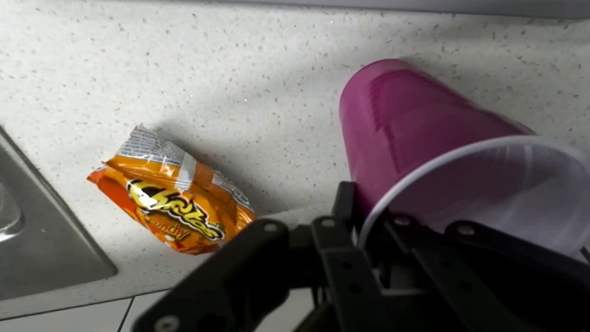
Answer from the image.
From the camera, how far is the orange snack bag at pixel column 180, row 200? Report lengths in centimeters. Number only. 24.9
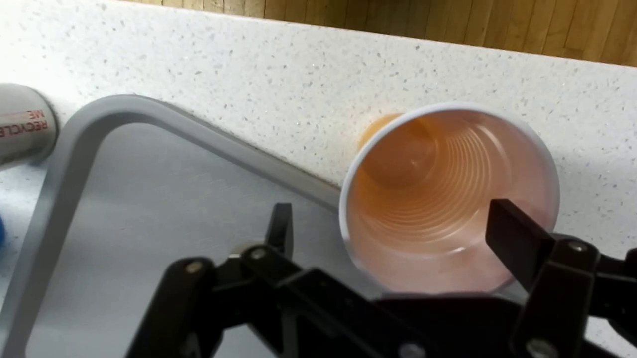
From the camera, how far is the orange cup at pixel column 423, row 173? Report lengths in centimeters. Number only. 25.7
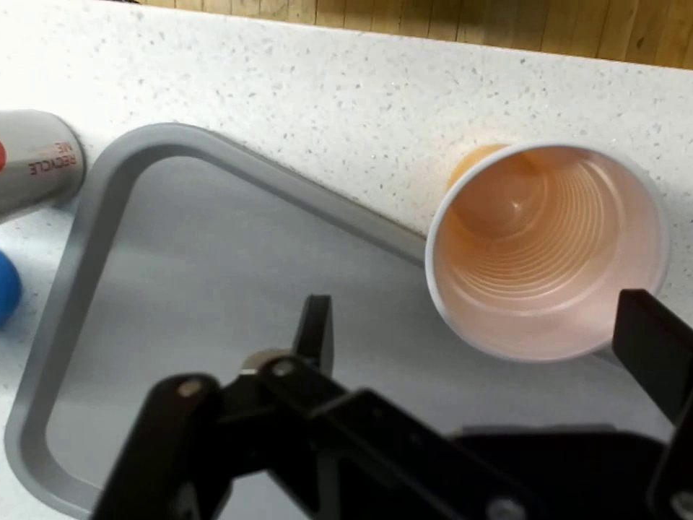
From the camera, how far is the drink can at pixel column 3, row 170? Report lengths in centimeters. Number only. 25.6
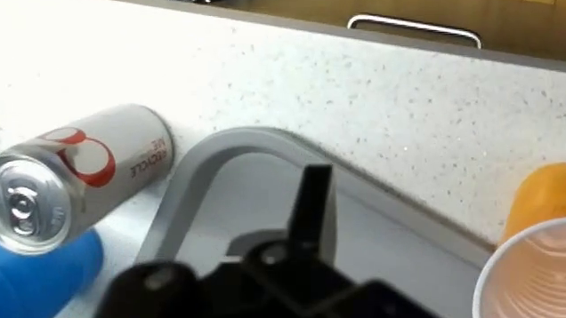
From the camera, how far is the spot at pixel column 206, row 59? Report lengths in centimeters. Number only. 40.7
